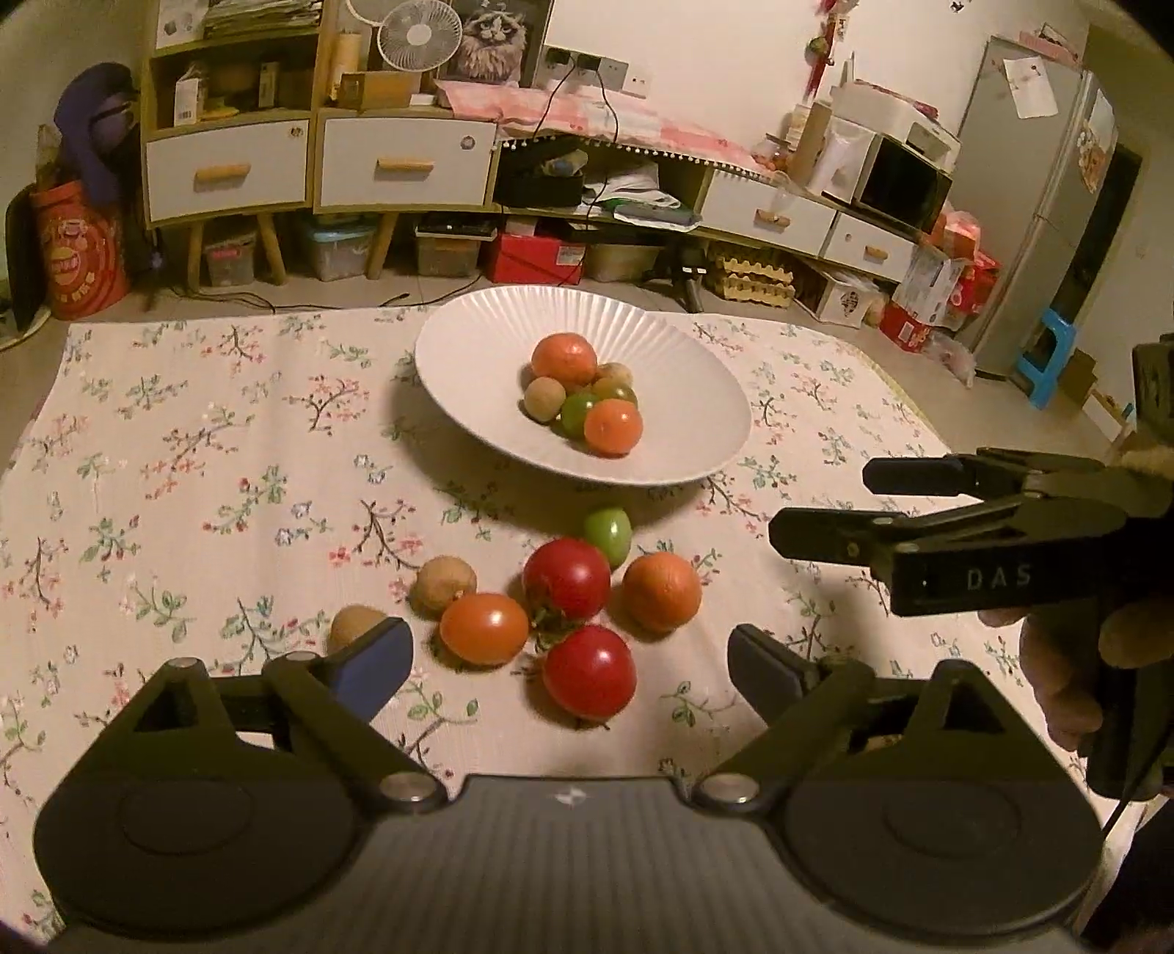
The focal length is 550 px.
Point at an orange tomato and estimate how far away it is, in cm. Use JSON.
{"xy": [483, 628], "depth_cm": 20.9}
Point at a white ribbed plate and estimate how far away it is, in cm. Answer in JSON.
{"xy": [478, 353], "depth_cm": 33.6}
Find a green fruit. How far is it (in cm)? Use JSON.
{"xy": [607, 534], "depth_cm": 25.9}
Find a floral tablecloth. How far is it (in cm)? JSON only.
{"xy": [184, 478], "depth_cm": 24.3}
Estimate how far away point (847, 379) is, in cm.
49.5
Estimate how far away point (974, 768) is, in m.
0.052
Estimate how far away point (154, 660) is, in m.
0.176
